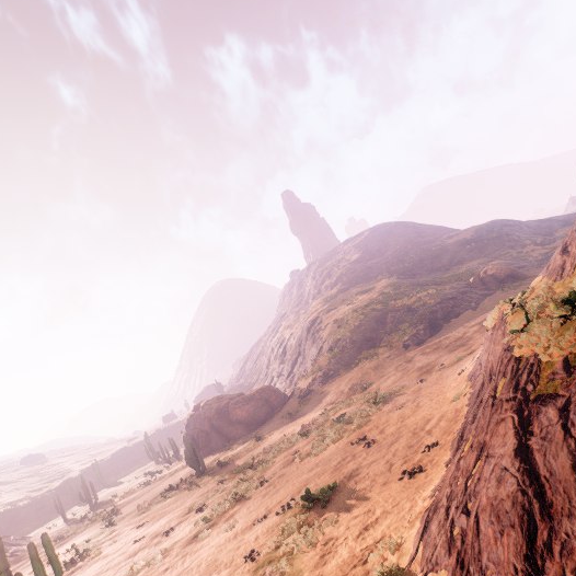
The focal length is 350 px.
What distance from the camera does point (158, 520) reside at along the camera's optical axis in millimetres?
17877

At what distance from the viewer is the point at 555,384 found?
16.3ft

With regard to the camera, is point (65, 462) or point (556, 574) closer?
point (556, 574)

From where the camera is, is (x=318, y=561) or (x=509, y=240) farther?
(x=509, y=240)

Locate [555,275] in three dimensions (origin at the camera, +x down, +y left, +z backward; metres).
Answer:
(-0.34, -8.25, -10.72)

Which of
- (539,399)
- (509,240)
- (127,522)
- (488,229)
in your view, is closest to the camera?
(539,399)

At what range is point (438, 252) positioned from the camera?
61945mm

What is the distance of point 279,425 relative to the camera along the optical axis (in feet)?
92.8

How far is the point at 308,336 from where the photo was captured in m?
50.7

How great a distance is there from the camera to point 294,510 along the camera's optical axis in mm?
10841

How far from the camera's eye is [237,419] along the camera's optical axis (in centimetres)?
3316

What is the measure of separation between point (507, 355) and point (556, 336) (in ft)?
6.03

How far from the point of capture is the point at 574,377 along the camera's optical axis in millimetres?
4794

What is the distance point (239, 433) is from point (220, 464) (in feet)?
28.1

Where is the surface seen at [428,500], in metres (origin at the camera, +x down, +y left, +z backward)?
(4.50, -2.96, -7.06)

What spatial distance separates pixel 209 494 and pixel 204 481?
176 inches

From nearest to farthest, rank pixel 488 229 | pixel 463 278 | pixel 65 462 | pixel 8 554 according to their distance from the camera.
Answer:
pixel 8 554 → pixel 463 278 → pixel 488 229 → pixel 65 462

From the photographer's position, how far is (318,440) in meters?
17.4

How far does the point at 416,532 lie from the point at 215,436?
98.1 feet

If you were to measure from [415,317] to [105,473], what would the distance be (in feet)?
205

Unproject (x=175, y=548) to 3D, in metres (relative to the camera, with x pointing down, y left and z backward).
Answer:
(9.99, 4.29, -12.88)

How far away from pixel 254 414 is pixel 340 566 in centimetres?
2747

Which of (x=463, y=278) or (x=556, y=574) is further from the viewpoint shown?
(x=463, y=278)
